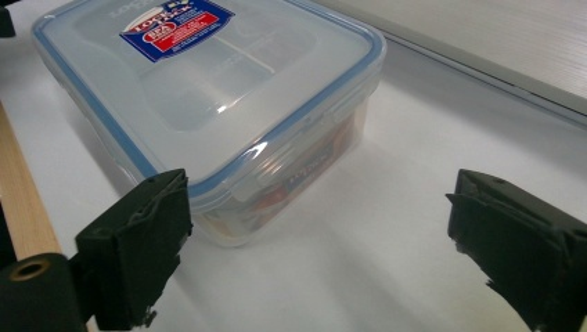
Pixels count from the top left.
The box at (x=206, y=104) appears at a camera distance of 12.9 cm.
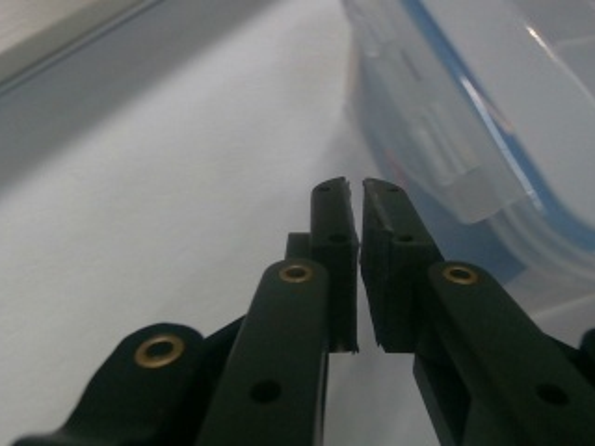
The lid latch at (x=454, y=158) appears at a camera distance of 8.3 cm.
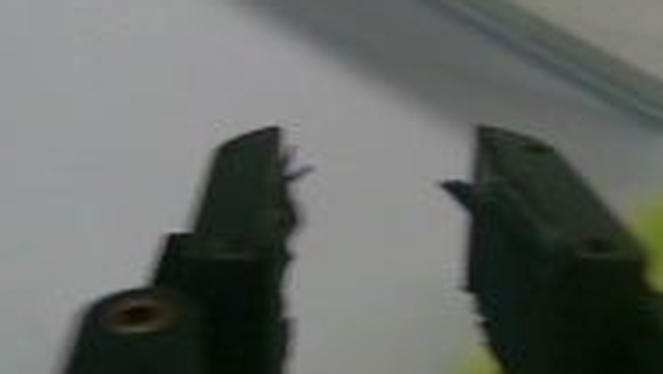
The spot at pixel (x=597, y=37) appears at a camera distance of 22.9 cm.
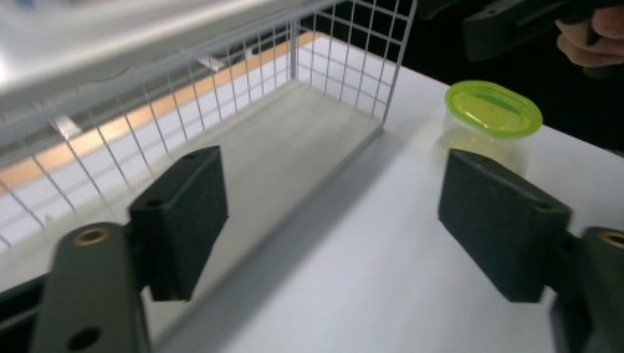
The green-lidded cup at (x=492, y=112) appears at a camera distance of 35.6 cm.
